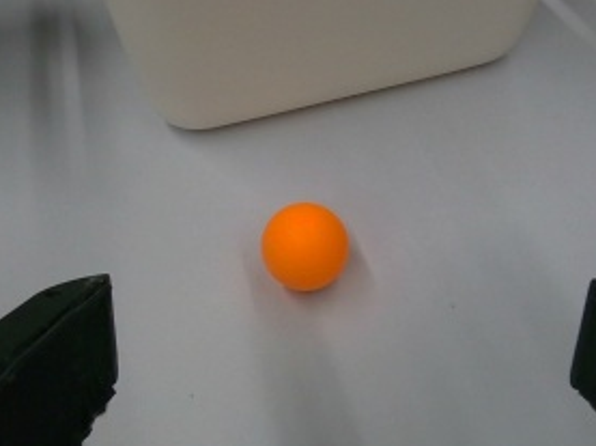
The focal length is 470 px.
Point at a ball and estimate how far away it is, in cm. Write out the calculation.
Position in the image: (304, 246)
Opposite edges: (261, 247), (349, 247)
Span in the image = 349 - 261 = 88 px
True span ~ 3.9 cm
Depth = focal length * true span / span in the image = 470 * 3.9 / 88 = 20.8 cm
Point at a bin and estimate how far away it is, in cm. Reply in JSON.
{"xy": [315, 50], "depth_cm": 24.7}
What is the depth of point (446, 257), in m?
0.23
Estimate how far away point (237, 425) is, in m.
0.20
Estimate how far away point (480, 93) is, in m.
0.29
